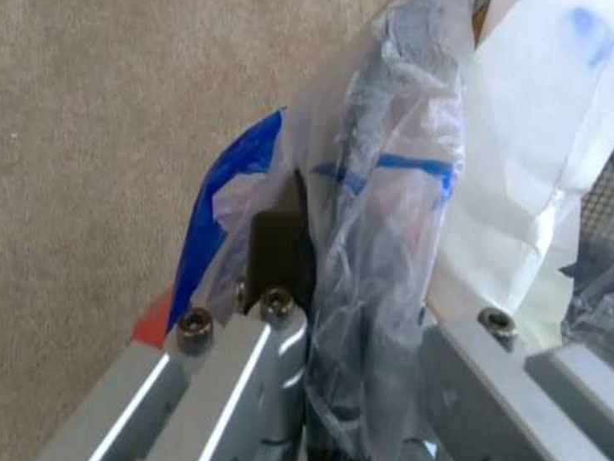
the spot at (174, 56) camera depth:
502 mm
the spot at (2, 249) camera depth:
366 mm
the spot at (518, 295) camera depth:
142 mm
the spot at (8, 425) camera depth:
351 mm
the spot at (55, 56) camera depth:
418 mm
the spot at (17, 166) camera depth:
382 mm
